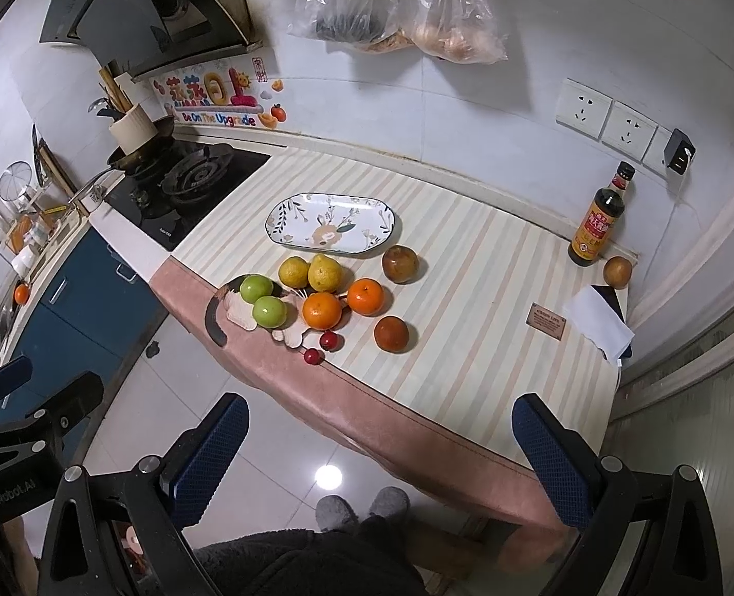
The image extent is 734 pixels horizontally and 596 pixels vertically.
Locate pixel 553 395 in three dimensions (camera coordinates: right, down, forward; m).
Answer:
(0.298, 0.157, 0.431)

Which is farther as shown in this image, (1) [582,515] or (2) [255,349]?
(2) [255,349]

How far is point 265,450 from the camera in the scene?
113.0 cm

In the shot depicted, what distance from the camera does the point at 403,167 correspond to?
71.1 cm

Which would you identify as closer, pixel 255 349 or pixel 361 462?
pixel 255 349

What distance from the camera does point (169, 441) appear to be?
3.815 ft

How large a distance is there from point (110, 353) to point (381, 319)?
59.89 inches

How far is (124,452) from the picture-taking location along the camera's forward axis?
1128 mm

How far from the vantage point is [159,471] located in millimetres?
66

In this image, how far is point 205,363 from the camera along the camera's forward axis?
1.355 metres

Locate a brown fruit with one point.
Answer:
[617,271]

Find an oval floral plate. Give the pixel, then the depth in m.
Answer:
[330, 222], 0.655 m

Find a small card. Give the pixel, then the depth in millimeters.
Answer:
[548,314], 505 millimeters

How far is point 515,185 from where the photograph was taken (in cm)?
58.9

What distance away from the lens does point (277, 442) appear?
1.147m

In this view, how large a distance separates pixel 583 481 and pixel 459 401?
1.355ft

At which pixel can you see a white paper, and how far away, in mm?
(598, 323), 470 mm

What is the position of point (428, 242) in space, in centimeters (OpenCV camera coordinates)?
(12.0, -10.8, 61.0)

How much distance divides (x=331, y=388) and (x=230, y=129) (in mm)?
956

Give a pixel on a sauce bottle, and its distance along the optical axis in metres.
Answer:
(601, 218), 0.443 metres

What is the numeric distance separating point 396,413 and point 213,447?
0.394 meters

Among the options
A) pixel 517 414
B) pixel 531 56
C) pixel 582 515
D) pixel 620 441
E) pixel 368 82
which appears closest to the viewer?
pixel 582 515
